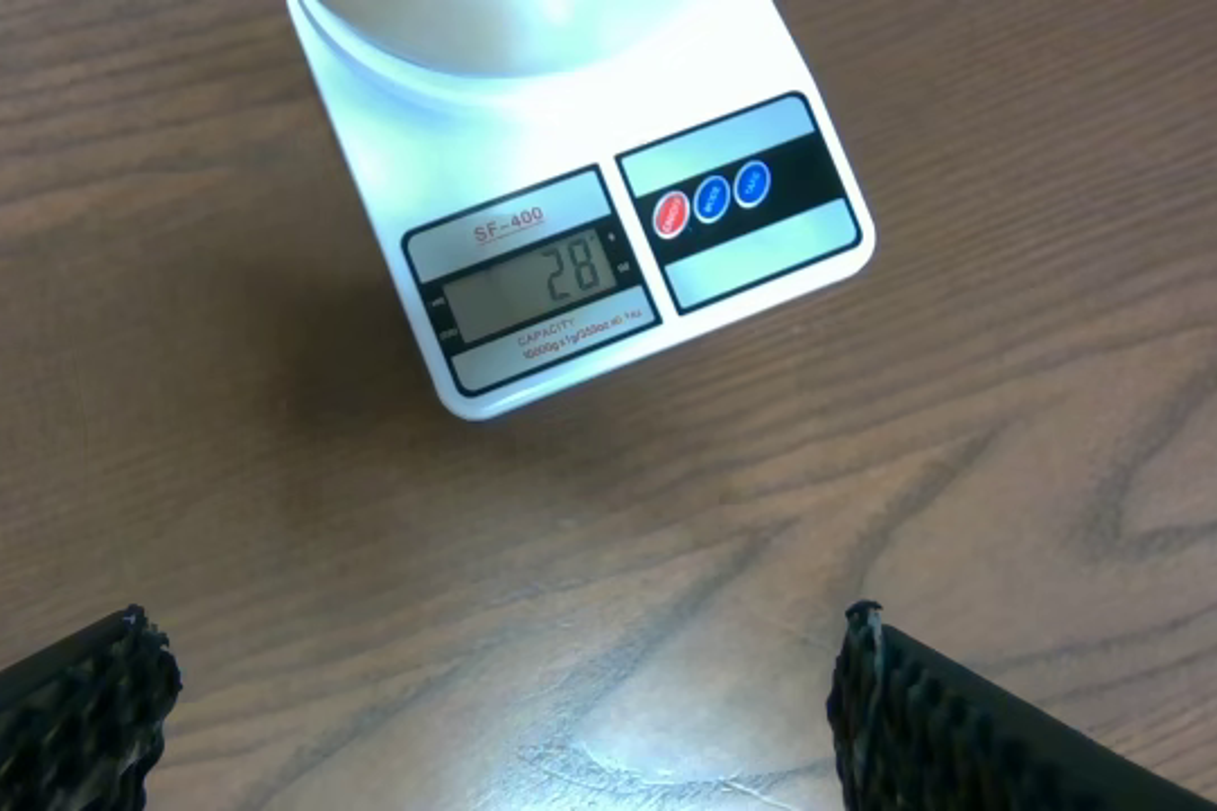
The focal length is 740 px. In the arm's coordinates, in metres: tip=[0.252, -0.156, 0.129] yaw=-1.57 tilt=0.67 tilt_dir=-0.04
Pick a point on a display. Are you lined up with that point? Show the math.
Display: at (537, 275)
Going straight down, the gripper lands at: (489, 606)
Gap right in the picture ~ 0.014 m
Gap up in the picture ~ 0.101 m
Picture right, in the arm's axes = (cos(yaw), sin(yaw)) = (cos(-1.57), sin(-1.57)) = (0.001, -1.000)
Picture up, in the arm's axes = (-sin(yaw), cos(yaw)) = (1.000, 0.001)
Move = gap right * picture right + gap up * picture up = 0.014 * (0.001, -1.000) + 0.101 * (1.000, 0.001) = (0.101, -0.014) m
Target = tip + move = (0.252, -0.156) + (0.101, -0.014) = (0.353, -0.170) m
Distance to move = sqrt(0.101**2 + (-0.014)**2) = 0.102 m
Lined up (within 0.02 m)? 0.102 >= 0.02, so no
